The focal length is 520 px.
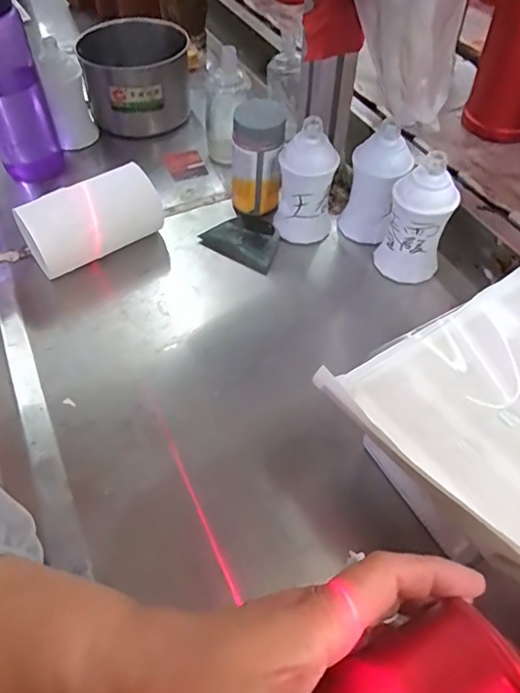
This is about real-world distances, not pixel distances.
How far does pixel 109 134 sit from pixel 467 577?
628 millimetres

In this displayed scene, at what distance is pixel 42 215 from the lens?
47.1 cm

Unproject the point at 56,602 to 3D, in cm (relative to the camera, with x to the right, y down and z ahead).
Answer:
(-9.1, 11.3, 22.7)

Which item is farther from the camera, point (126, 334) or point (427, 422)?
point (126, 334)

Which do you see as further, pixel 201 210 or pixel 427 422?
pixel 201 210

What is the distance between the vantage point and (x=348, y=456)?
39.6 cm

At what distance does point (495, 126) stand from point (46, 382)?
0.556 meters

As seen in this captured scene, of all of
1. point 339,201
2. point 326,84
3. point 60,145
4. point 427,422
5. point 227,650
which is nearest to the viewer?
point 227,650

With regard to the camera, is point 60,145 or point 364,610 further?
point 60,145

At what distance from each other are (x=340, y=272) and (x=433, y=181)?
4.95 inches

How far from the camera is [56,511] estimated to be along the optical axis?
0.363 meters

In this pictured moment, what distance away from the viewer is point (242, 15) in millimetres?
771

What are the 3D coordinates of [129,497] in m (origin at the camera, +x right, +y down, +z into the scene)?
(-0.095, 0.108, 0.370)

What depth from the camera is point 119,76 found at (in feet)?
1.905

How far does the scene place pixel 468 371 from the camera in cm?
37.2

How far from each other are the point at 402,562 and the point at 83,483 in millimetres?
241

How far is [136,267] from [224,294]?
9.9 cm

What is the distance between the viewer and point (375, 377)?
0.355 metres

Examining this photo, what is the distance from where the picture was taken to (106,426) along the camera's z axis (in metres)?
0.402

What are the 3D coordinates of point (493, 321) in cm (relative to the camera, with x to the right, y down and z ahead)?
(17.1, -1.9, 39.2)

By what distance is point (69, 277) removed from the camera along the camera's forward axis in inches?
19.78

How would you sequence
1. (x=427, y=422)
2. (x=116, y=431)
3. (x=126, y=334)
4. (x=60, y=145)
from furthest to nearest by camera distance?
(x=60, y=145)
(x=126, y=334)
(x=116, y=431)
(x=427, y=422)

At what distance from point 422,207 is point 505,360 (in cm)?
14.9
